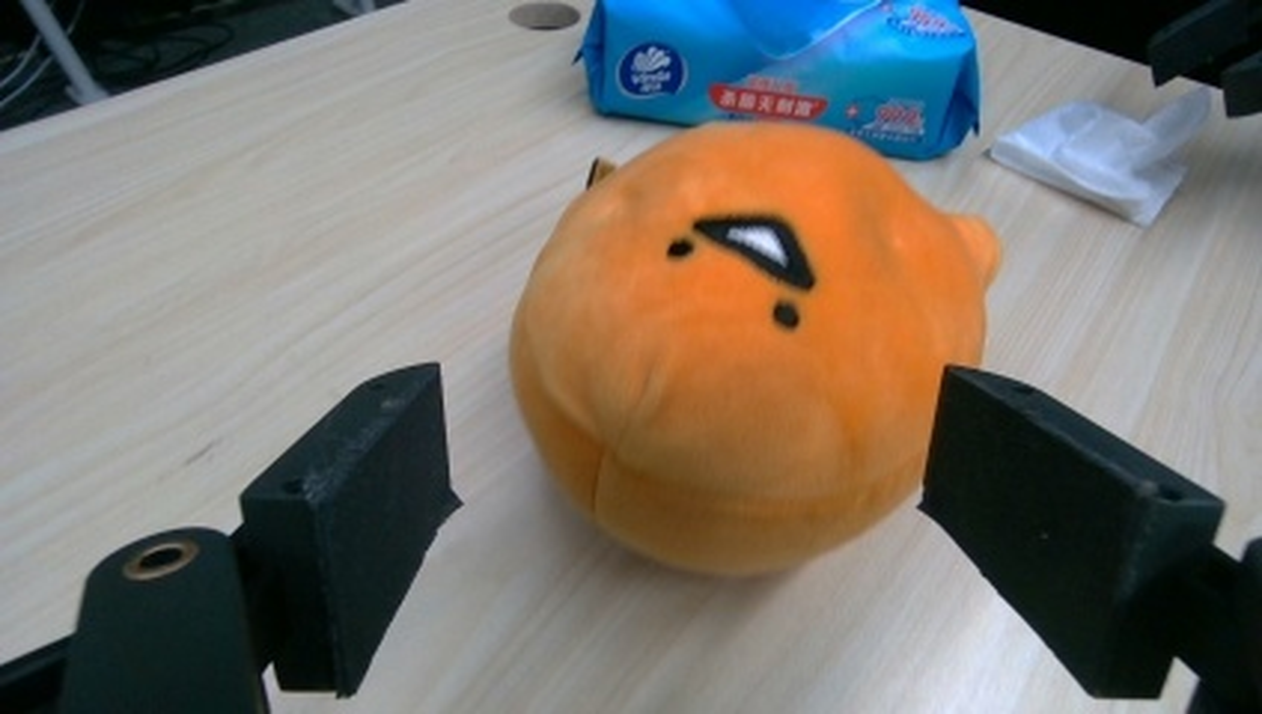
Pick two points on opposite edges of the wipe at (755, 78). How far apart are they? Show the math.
Actual size ≈ 19.8 cm
Endpoints: (587, 78), (977, 78)
Size in the image = 977 - 587 = 390 px
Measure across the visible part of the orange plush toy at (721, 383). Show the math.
Actual size ≈ 12.1 cm
Endpoints: (641, 552), (840, 136)
Size in the image = sqrt((840 - 641)^2 + (552 - 136)^2) = 461 px
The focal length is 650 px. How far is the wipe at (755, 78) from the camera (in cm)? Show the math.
Distance = focal length * actual size / size in the image = 650 * 19.8 / 390 = 33.0 cm
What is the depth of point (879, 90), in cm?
32.1
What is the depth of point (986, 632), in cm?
19.0
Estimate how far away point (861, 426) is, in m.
0.144
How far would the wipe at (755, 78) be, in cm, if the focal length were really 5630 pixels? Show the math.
Distance = focal length * actual size / size in the image = 5630 * 19.8 / 390 = 285.8 cm
